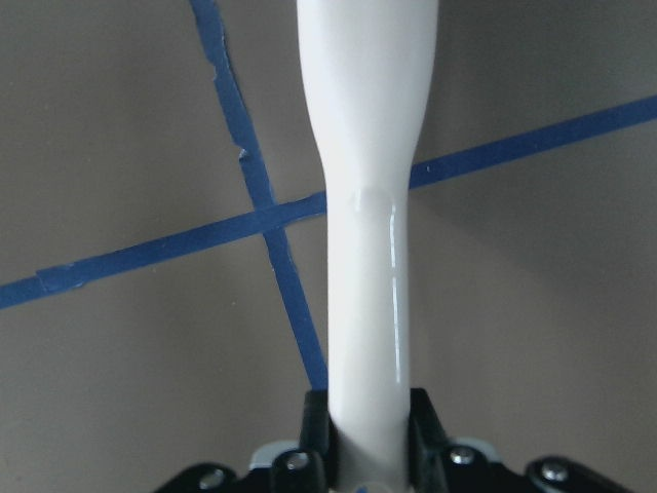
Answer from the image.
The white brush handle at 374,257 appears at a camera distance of 13.1 cm.
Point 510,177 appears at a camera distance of 20.6 cm.
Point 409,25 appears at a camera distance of 12.5 cm.
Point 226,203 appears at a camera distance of 20.0 cm.
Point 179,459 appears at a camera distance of 22.8 cm.
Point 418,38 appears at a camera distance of 12.7 cm.
